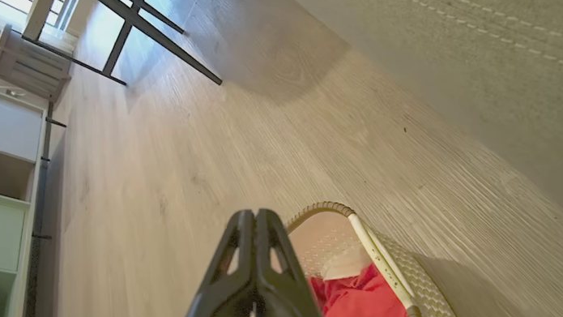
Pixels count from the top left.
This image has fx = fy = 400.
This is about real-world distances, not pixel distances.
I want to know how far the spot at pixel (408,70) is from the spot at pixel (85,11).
They're about 319.8 centimetres apart.
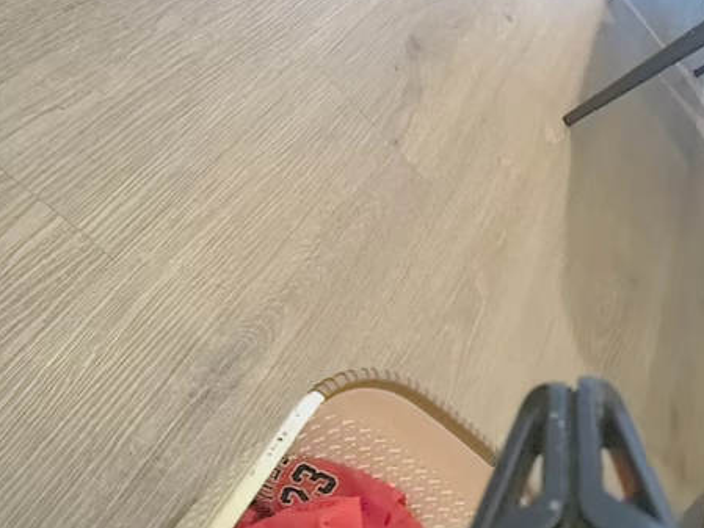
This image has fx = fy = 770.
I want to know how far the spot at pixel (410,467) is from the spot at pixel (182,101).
They're about 35.2 centimetres apart.
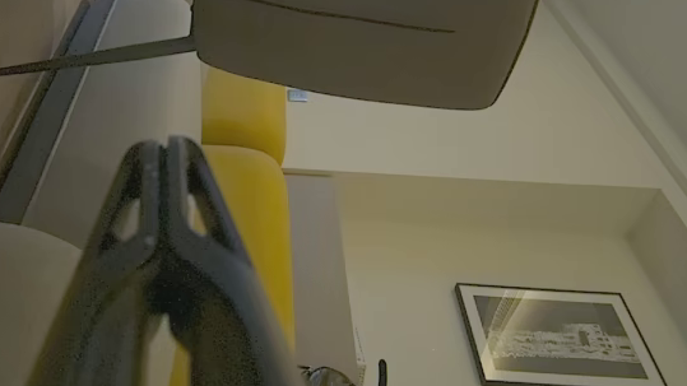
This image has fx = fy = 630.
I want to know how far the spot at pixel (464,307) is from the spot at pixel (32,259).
They're about 213.4 centimetres apart.
